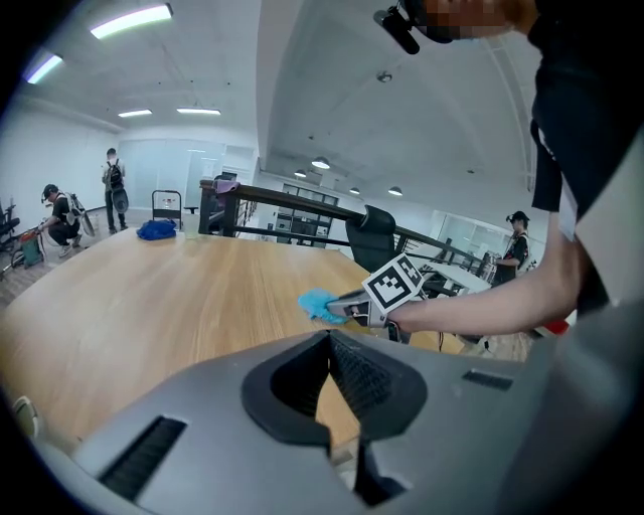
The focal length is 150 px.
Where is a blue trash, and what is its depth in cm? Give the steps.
Pixel: (316, 303)
Edge pixels: (313, 290), (329, 322)
Span in pixels = sqrt((329 - 313)^2 + (322 - 290)^2) = 36 px
Actual span: about 8.6 cm
Depth = focal length * actual span / span in pixels = 150 * 8.6 / 36 = 35.8 cm
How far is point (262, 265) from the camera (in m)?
0.526
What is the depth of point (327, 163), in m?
3.870
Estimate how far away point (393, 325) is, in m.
0.259
